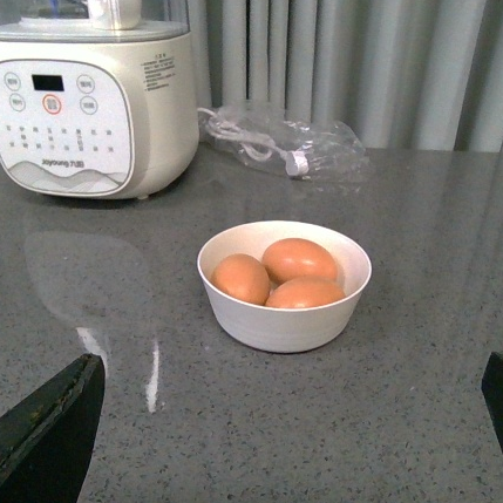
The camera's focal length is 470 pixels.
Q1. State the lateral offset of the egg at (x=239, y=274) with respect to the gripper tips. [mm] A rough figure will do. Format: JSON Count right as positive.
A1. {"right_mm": -14}

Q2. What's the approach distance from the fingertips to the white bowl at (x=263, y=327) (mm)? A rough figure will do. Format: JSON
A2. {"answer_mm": 156}

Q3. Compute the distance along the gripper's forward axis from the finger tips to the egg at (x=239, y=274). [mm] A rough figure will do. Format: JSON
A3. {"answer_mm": 193}

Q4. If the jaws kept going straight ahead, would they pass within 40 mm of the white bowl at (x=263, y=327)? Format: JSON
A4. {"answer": false}

